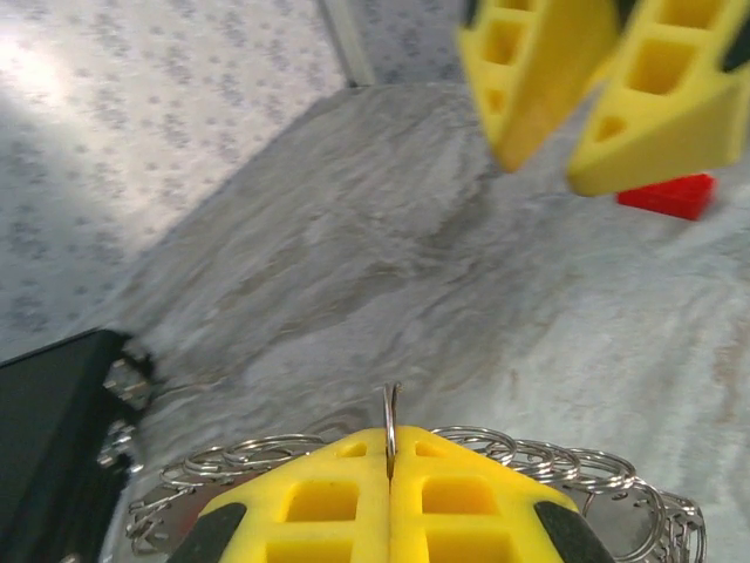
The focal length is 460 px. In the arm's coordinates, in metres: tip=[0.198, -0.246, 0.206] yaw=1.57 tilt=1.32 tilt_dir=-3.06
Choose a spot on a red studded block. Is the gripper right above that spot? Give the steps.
Red studded block: at (683, 198)
Spot straight below the gripper: below the picture
Offset right in the picture ≈ 0.189 m
Offset up in the picture ≈ 0.261 m
Picture right, in the arm's axes = (cos(yaw), sin(yaw)) = (cos(1.57), sin(1.57)) = (0.001, 1.000)
Picture up, in the arm's axes = (-sin(yaw), cos(yaw)) = (-1.000, 0.001)
Move = offset right × picture right + offset up × picture up = 0.189 × (0.001, 1.000) + 0.261 × (-1.000, 0.001) = (-0.261, 0.189) m
Target = tip + move = (0.198, -0.246) + (-0.261, 0.189) = (-0.063, -0.057) m
Distance to move = √((-0.261)² + 0.189²) = 0.322 m
Lined up (within 0.02 m)? 0.322 ≥ 0.02, so no
